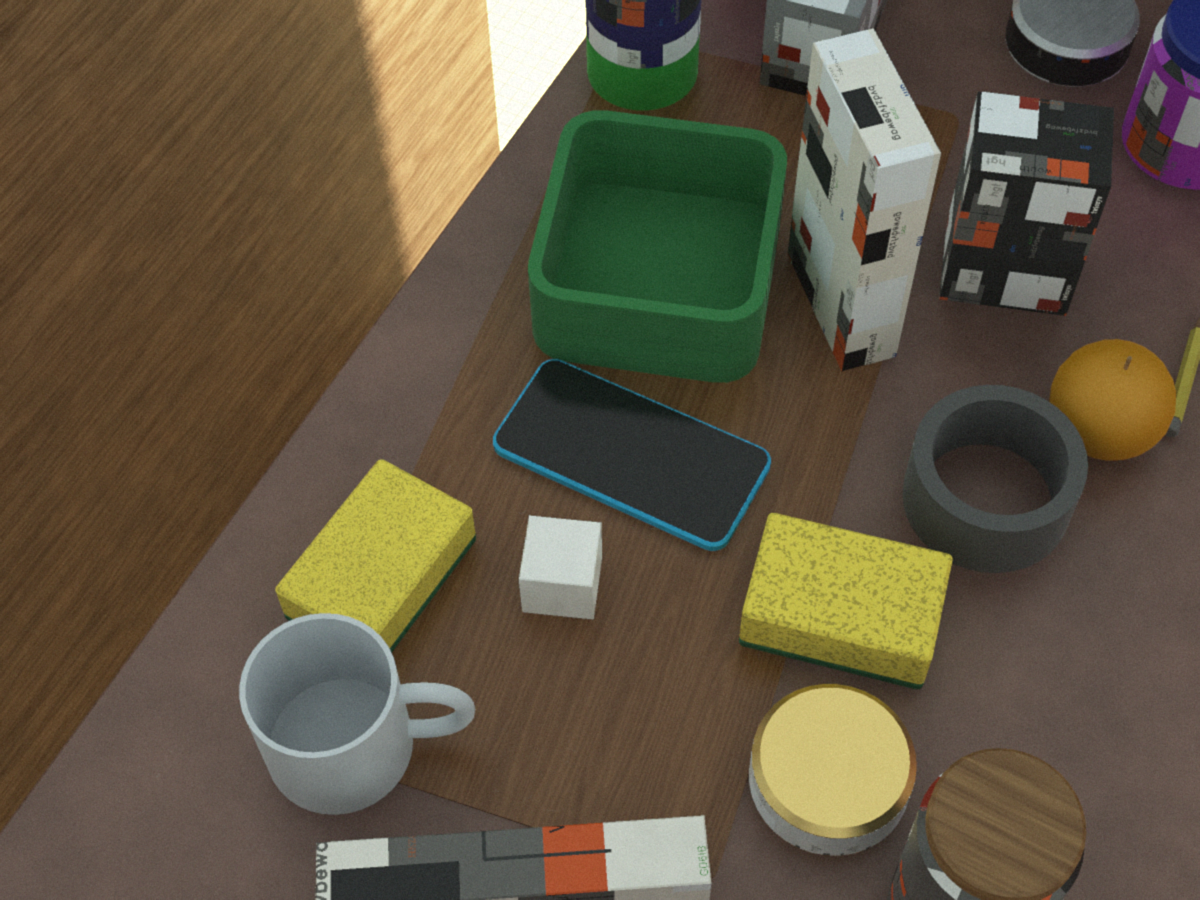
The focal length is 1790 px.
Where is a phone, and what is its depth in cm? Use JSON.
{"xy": [633, 454], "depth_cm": 105.5}
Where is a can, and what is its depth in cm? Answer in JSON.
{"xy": [1072, 39], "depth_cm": 119.3}
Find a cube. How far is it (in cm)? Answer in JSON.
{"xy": [561, 567], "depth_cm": 97.9}
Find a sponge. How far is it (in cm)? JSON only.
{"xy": [845, 600], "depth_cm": 96.8}
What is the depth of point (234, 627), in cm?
100.9
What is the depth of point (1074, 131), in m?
1.032
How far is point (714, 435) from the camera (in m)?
1.061
